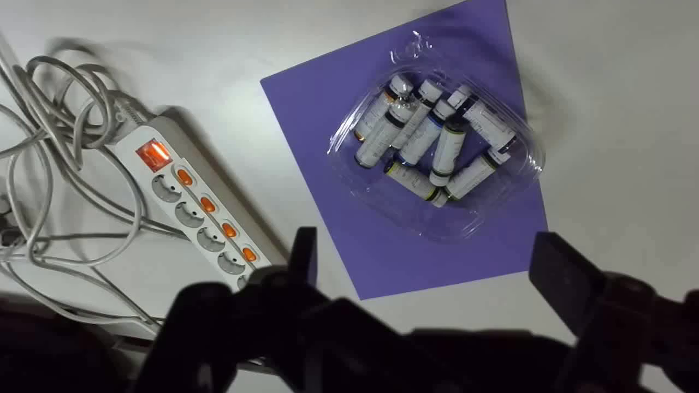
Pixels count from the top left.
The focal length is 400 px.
1. The purple sheet seen at column 381, row 262 to the white six-socket power strip seen at column 198, row 200, how far in cm?
25.1 centimetres
2. Pixel column 158, row 278 and the white six-socket power strip seen at column 198, row 200: which is further from the camera?
pixel column 158, row 278
3. checking depth order, pixel column 625, row 176 or the purple sheet seen at column 381, row 262 nearer the camera?
pixel column 625, row 176
